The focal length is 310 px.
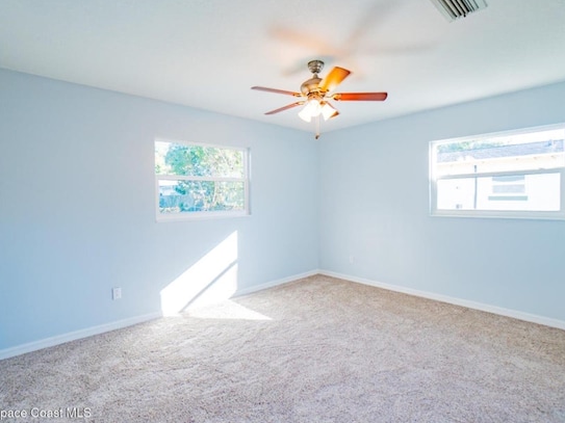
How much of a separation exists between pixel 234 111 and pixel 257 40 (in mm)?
1836

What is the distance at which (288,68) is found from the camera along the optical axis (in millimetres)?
2647

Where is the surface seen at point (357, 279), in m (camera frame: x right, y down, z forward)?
(1.17, 1.06, 4.85)

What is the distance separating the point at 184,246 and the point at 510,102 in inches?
157

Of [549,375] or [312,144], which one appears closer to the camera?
[549,375]

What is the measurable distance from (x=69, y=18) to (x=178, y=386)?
252 cm

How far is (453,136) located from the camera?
3.79 meters

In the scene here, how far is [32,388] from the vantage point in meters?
2.19

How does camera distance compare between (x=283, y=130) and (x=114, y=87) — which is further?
(x=283, y=130)

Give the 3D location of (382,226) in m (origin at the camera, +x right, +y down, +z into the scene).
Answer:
(1.46, 0.21, 4.52)

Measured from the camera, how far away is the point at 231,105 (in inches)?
146

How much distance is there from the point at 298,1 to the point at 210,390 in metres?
2.53

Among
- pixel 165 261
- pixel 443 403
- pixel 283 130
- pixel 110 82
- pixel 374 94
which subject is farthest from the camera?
pixel 283 130

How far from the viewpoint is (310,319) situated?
3.37 m

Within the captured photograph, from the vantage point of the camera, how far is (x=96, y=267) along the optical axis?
10.1ft

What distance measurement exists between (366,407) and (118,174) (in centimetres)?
303

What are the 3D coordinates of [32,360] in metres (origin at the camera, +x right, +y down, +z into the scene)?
(-2.06, 1.23, 2.56)

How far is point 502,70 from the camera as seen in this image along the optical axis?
274 cm

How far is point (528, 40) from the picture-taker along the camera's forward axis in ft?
7.28

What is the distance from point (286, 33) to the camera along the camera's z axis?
210 cm

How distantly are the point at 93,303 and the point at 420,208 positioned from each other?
396 cm

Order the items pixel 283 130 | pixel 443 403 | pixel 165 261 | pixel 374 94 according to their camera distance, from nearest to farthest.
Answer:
pixel 443 403, pixel 374 94, pixel 165 261, pixel 283 130
